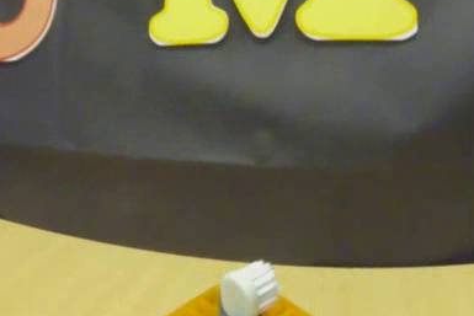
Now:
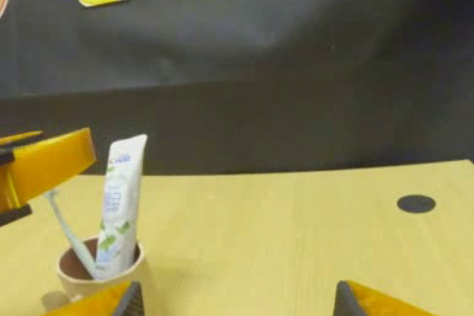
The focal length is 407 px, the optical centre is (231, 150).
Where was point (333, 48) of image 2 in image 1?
out of view
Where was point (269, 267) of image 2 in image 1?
out of view
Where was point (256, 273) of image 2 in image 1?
out of view
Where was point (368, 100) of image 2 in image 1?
out of view
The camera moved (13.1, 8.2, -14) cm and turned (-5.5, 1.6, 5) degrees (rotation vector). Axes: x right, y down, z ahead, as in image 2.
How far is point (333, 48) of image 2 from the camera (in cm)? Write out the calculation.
Same point in image 1: out of view, so can't triangulate
Depth by eye ≈ 57.9 cm
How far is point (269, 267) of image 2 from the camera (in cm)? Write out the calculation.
Same point in image 1: out of view, so can't triangulate
Depth by eye ≈ 40.9 cm
